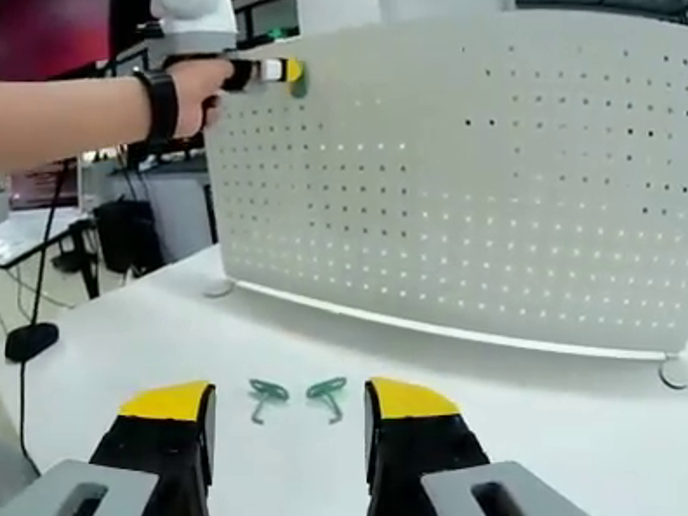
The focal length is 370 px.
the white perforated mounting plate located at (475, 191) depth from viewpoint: 0.376 meters
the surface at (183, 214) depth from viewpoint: 2.280 meters
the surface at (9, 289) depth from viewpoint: 2.079 meters
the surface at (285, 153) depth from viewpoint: 0.471 meters
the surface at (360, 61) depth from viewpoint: 0.375 meters
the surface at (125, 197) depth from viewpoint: 2.509 meters
